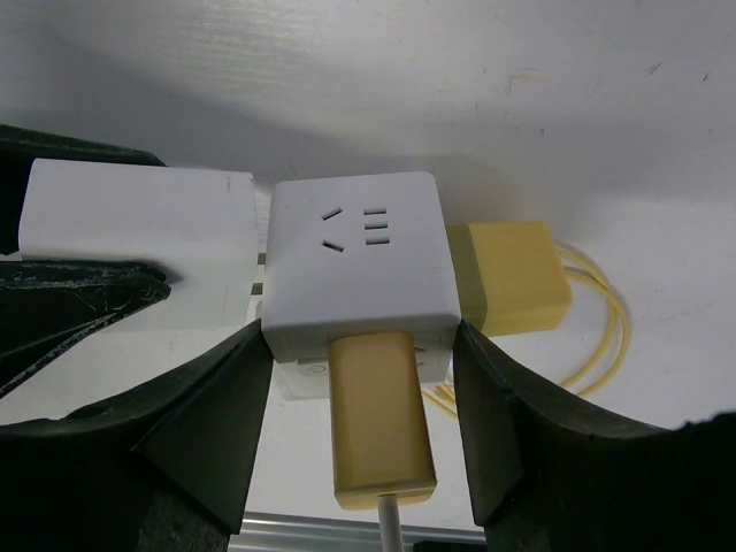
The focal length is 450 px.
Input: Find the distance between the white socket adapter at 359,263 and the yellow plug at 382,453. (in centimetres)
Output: 5.5 centimetres.
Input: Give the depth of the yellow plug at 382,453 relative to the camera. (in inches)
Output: 4.7 inches.
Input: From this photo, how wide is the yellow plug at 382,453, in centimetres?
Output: 2.5 centimetres.
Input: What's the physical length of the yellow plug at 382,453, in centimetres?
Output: 4.3 centimetres.
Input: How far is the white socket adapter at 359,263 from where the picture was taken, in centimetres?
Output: 13.9 centimetres.
